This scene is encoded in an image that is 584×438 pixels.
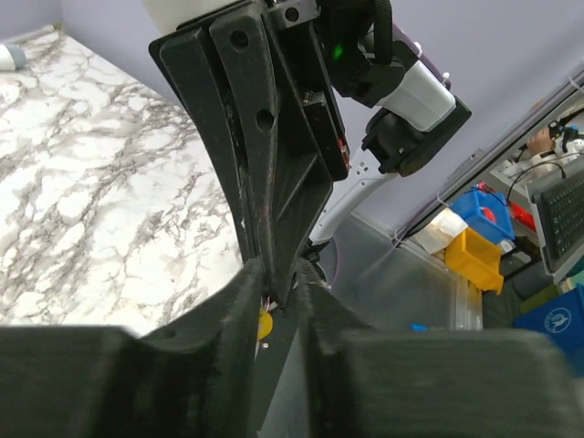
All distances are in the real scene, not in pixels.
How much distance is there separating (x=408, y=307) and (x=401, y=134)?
1.676ft

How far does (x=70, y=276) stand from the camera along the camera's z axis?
1.886ft

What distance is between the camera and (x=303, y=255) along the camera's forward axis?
66.6 cm

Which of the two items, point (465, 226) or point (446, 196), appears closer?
point (446, 196)

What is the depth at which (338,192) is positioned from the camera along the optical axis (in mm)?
593

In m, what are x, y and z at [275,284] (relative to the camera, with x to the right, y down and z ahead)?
(-0.009, 0.027, 0.159)

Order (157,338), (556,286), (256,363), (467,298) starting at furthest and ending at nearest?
1. (556,286)
2. (467,298)
3. (256,363)
4. (157,338)

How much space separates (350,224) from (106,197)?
0.577 m

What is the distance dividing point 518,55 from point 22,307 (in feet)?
3.018

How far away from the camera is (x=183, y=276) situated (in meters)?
0.661

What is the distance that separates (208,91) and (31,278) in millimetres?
556

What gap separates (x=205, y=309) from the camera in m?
0.092

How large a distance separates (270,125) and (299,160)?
0.036 metres

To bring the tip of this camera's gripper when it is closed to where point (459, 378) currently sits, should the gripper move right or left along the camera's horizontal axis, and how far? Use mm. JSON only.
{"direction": "right", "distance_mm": 21}

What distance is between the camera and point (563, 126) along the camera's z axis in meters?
1.324

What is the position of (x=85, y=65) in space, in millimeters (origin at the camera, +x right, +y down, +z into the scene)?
(-505, -382, 853)

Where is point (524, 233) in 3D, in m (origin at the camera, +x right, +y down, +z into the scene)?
(0.928, 0.040, 1.429)

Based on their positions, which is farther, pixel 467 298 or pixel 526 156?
pixel 526 156

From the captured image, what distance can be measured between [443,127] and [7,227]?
0.680m

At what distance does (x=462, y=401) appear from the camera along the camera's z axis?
1.18 inches

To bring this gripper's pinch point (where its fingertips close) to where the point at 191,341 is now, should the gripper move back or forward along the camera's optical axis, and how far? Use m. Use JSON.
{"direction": "back", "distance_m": 0.081}

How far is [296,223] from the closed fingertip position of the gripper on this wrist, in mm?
40

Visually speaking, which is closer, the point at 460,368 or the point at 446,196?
the point at 460,368

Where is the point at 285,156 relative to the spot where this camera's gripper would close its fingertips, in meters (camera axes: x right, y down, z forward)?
(0.002, -0.053, 0.037)

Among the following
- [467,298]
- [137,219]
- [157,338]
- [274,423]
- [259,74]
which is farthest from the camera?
[467,298]

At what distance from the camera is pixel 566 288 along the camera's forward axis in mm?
2226

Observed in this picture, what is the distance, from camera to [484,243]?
1035 mm
